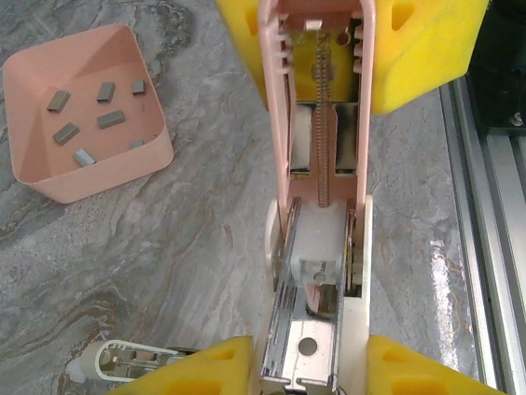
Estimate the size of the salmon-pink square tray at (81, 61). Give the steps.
Physical span ≈ 14.2 cm
Edge pixels: (10, 138), (154, 90)
Apparent span = √((154 - 10)² + (138 - 90)²) = 152 px
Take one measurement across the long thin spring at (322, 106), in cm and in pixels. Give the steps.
Physical span ≈ 3.8 cm
Edge pixels: (321, 207), (324, 33)
Apparent span = √((324 - 321)² + (207 - 33)²) = 174 px
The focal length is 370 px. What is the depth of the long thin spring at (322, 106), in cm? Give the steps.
Distance = focal length × physical span / apparent span = 370 × 3.8 / 174 = 8.1 cm
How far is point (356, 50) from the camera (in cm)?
7.4
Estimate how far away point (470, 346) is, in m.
0.27
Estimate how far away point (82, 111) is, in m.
0.39
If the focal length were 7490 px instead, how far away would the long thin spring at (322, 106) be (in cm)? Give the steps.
Distance = focal length × physical span / apparent span = 7490 × 3.8 / 174 = 163.6 cm
